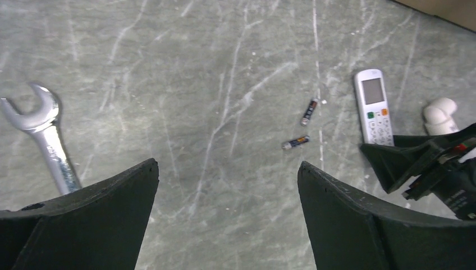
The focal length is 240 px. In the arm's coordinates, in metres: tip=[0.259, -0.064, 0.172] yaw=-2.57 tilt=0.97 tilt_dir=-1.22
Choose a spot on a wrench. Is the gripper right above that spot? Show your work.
Wrench: at (39, 124)
Going straight down, the gripper lands at: (192, 155)
Offset right in the image ≈ -0.161 m
Offset up in the image ≈ 0.033 m
Image right, in the arm's axes = (cos(yaw), sin(yaw)) = (cos(-2.57), sin(-2.57)) = (-0.841, -0.541)
Image up, in the arm's axes = (-sin(yaw), cos(yaw)) = (0.541, -0.841)
Move = offset right * image right + offset up * image up = -0.161 * (-0.841, -0.541) + 0.033 * (0.541, -0.841) = (0.153, 0.059) m
Goal = tip + move = (0.259, -0.064) + (0.153, 0.059) = (0.412, -0.005) m
Distance to move = sqrt(0.153^2 + 0.059^2) = 0.164 m
Lined up (within 0.02 m)? 0.164 >= 0.02, so no
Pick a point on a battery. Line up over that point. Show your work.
Battery: at (289, 144)
Going straight down, the gripper lands at: (192, 155)
Offset right in the image ≈ 0.133 m
Offset up in the image ≈ 0.016 m
Image right, in the arm's axes = (cos(yaw), sin(yaw)) = (cos(-2.57), sin(-2.57)) = (-0.841, -0.541)
Image up, in the arm's axes = (-sin(yaw), cos(yaw)) = (0.541, -0.841)
Move = offset right * image right + offset up * image up = 0.133 * (-0.841, -0.541) + 0.016 * (0.541, -0.841) = (-0.103, -0.085) m
Goal = tip + move = (0.259, -0.064) + (-0.103, -0.085) = (0.156, -0.149) m
Distance to move = sqrt((-0.103)^2 + (-0.085)^2) = 0.134 m
Lined up before the move (within 0.02 m)? 0.134 >= 0.02, so no
